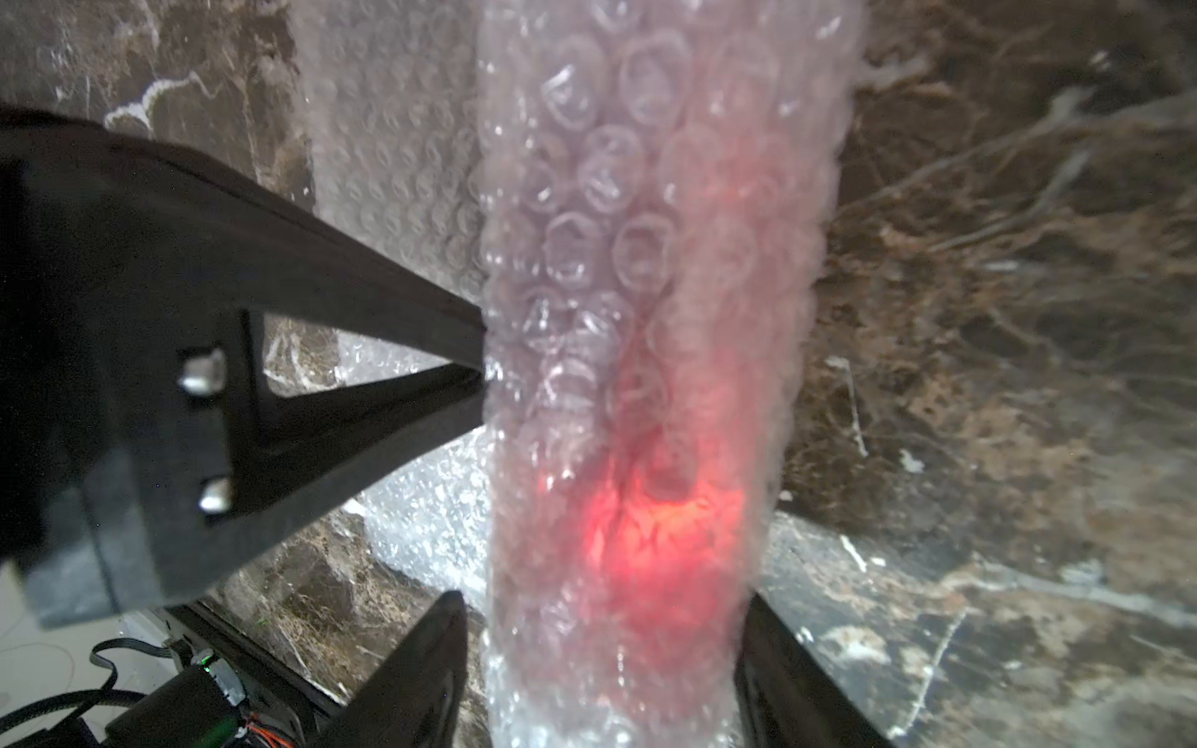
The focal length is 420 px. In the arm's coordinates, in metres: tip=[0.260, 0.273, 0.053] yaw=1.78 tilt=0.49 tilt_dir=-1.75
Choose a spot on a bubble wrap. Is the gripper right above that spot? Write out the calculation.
Bubble wrap: at (384, 55)
Spot straight below the gripper: (660, 508)
Offset right in the picture ≈ -0.097 m
Offset up in the picture ≈ 0.128 m
Picture right, in the arm's axes = (cos(yaw), sin(yaw)) = (cos(1.78), sin(1.78)) = (-0.208, 0.978)
Picture up, in the arm's axes = (-sin(yaw), cos(yaw)) = (-0.978, -0.208)
Move = offset right × picture right + offset up × picture up = -0.097 × (-0.208, 0.978) + 0.128 × (-0.978, -0.208) = (-0.105, -0.121) m
New position = tip + move = (0.260, 0.273) + (-0.105, -0.121) = (0.155, 0.152) m
Distance to move = √((-0.105)² + (-0.121)²) = 0.160 m
Lined up (within 0.02 m)? 0.160 ≥ 0.02, so no
